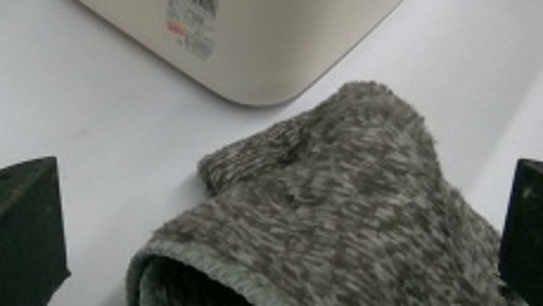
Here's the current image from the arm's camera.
**For this image, determine the depth of the barcode label at pixel (193,13). I need it in centimetres. A rough figure will do. Say it as you would aloud.**
Twenty-two centimetres

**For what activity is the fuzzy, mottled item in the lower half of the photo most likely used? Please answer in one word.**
Cleaning

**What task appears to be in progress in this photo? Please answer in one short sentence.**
A gripper appears to be positioned to pick up a cloth.

**Point (506,181) or point (84,200), farther from camera?**
Point (506,181)

**Of point (302,134) and point (323,264), which has the smaller depth?**
Point (323,264)

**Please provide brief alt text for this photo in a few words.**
Mottled grey cloth between dark gripper fingers

